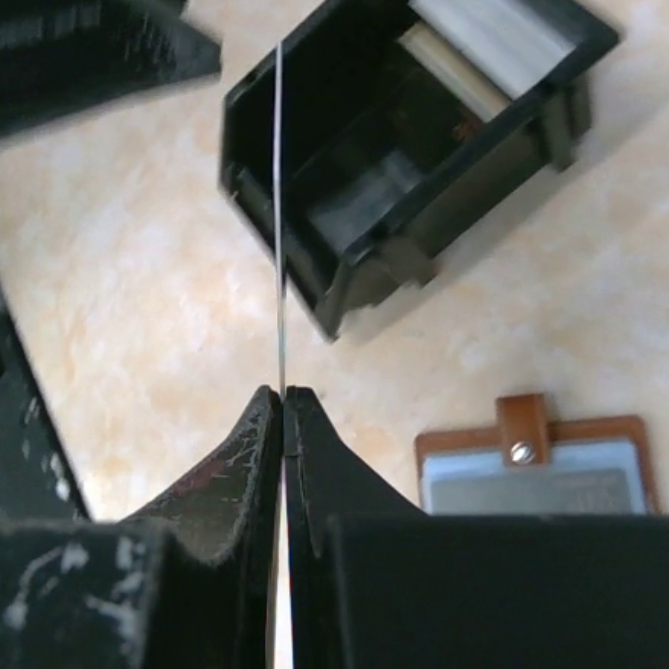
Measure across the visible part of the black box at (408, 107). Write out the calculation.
True size: about 12.8 cm
Edge pixels: (322, 4), (491, 207)
Size in pixels = sqrt((491 - 322)^2 + (207 - 4)^2) = 264 px
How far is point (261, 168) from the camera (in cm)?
37.2
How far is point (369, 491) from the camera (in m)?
0.09
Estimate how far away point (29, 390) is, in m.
0.45
